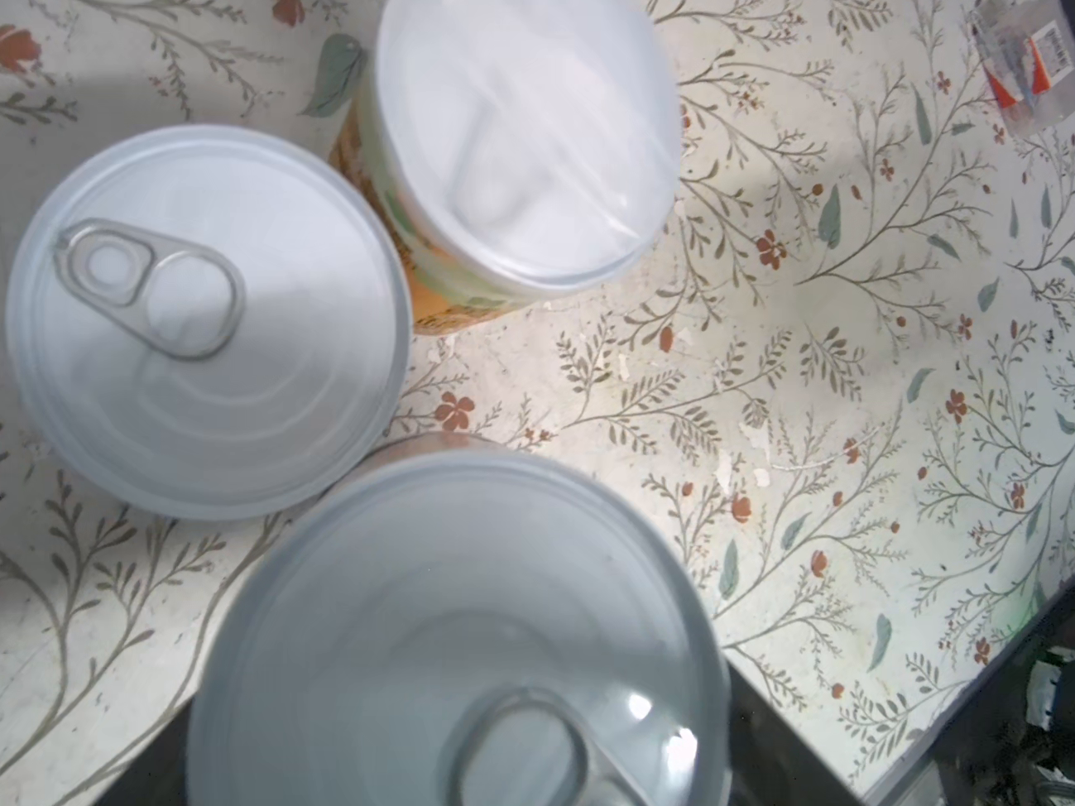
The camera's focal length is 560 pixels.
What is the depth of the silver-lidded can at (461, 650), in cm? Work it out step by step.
True span: about 7.1 cm
Edge pixels: (212, 650), (718, 650)
Span in pixels = 718 - 212 = 506 px
Distance = focal length * true span / span in pixels = 560 * 7.1 / 506 = 7.9 cm
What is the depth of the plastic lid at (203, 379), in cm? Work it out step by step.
True span: about 7.4 cm
Edge pixels: (192, 518), (224, 127)
Span in pixels = sqrt((224 - 192)^2 + (518 - 127)^2) = 392 px
Distance = focal length * true span / span in pixels = 560 * 7.4 / 392 = 10.6 cm
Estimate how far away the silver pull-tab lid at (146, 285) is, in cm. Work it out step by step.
True span: about 1.9 cm
Edge pixels: (131, 333), (163, 235)
Span in pixels = sqrt((163 - 131)^2 + (333 - 235)^2) = 103 px
Distance = focal length * true span / span in pixels = 560 * 1.9 / 103 = 10.3 cm
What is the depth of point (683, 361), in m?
0.24
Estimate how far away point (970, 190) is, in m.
0.34
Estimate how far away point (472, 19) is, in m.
0.11
